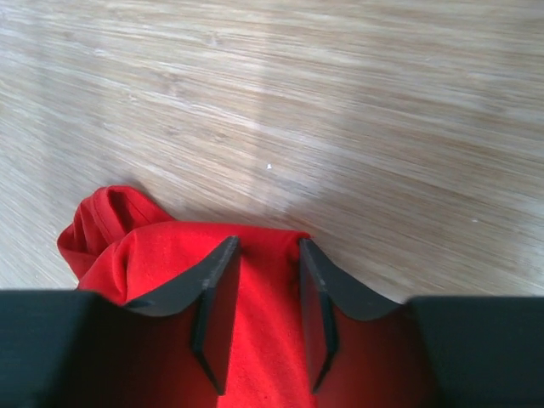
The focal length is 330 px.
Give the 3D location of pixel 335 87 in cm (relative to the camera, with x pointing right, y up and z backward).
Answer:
(2.4, 4.5, -12.9)

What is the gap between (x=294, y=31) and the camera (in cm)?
13.2

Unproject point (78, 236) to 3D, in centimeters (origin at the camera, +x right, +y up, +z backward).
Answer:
(-14.7, -2.5, -24.9)

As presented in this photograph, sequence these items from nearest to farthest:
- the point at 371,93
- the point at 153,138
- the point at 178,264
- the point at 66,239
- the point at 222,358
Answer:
the point at 222,358 → the point at 371,93 → the point at 178,264 → the point at 153,138 → the point at 66,239

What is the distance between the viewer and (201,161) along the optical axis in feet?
0.58

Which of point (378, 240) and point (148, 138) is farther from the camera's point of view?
point (148, 138)

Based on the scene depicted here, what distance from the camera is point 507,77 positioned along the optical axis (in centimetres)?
9.9

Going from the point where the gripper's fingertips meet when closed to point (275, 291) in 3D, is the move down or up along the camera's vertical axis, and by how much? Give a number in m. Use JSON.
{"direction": "down", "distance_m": 0.022}

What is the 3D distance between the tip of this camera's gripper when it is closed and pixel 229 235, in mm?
21

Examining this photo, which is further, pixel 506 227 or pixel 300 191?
pixel 300 191

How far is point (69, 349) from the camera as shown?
3.2 centimetres

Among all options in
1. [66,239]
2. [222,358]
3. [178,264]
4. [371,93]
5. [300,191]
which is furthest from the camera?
[66,239]

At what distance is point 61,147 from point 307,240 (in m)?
0.23

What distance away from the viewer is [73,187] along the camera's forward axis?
0.27m

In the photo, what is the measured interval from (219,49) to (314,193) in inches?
3.15

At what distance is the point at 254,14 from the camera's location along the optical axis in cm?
14.0

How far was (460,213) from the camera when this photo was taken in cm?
11.6

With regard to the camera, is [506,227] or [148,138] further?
[148,138]

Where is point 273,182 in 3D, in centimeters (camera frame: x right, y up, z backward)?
(0.0, 1.0, -15.6)

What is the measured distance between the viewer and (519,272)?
11.0 centimetres

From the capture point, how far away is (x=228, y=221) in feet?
0.59

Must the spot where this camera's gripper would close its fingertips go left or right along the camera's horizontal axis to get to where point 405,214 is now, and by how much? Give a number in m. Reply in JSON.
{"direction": "right", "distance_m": 0.053}

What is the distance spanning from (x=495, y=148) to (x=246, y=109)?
100 mm

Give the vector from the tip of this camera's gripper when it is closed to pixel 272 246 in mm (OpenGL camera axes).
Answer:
(2, -1, -1)

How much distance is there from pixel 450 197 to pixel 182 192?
0.455 ft

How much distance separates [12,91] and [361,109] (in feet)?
1.01

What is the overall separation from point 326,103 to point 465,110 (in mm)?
49
